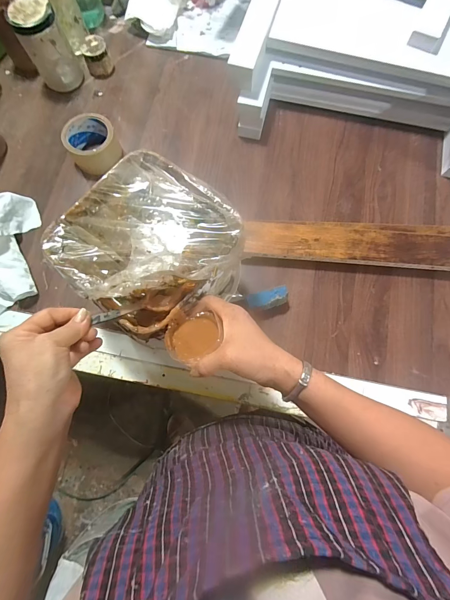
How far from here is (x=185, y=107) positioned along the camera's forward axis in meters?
0.669

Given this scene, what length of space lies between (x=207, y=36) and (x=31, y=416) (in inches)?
33.63

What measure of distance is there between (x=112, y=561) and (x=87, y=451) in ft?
4.187

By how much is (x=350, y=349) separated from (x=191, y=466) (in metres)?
0.334

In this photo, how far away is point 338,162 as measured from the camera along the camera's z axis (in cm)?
63.5

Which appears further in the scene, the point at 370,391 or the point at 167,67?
the point at 167,67

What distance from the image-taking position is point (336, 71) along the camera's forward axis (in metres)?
0.600

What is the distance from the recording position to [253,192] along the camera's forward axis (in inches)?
24.15

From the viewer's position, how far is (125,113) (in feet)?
2.162

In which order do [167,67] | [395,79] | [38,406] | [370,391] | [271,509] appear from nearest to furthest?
[271,509] → [38,406] → [370,391] → [395,79] → [167,67]

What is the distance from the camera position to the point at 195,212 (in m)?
0.394

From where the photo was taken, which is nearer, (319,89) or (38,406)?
(38,406)

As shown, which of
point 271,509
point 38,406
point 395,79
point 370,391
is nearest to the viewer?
point 271,509

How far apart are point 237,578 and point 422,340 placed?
48.4cm

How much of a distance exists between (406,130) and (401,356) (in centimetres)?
47.6

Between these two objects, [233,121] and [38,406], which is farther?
[233,121]

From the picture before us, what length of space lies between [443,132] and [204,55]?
54.5 centimetres

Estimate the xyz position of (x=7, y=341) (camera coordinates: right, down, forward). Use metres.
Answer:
(-0.207, 0.039, 0.293)

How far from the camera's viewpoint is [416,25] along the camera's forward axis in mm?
549

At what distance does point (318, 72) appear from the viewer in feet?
1.993

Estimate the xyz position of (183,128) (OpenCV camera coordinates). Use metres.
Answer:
(-0.088, -0.365, 0.657)

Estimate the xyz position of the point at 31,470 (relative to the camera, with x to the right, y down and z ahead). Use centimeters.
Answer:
(-16.3, 14.3, 26.0)

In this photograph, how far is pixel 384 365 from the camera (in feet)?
1.703
